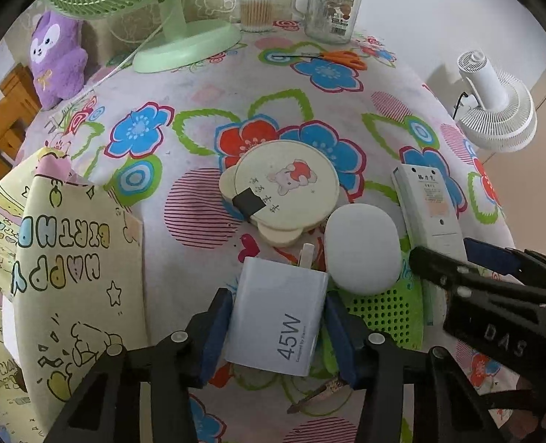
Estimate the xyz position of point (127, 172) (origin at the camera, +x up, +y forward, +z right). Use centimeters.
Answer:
(4.3, 16.2, -12.4)

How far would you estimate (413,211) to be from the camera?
0.14 m

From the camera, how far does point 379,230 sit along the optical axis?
121mm

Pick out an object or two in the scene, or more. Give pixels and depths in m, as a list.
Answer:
- white oval case (362,247): 0.117 m
- green perforated mat (387,310): 0.119 m
- flowered bench (200,100): 0.196 m

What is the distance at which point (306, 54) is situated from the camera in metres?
0.24

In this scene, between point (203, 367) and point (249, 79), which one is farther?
point (249, 79)

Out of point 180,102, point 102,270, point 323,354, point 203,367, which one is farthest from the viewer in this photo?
point 180,102

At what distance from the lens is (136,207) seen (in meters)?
0.15

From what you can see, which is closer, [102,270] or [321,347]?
[102,270]

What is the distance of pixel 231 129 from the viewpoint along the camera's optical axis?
18.0cm

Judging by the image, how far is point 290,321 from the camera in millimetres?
98

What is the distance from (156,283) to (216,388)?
0.254 feet

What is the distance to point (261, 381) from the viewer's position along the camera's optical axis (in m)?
0.11

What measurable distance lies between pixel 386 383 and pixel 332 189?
0.12 metres

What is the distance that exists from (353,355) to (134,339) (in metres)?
0.11

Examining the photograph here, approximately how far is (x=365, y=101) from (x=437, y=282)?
19.4 centimetres

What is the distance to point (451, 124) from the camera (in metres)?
0.21

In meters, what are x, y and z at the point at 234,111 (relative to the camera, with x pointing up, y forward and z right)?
(0.102, 0.189, -0.035)
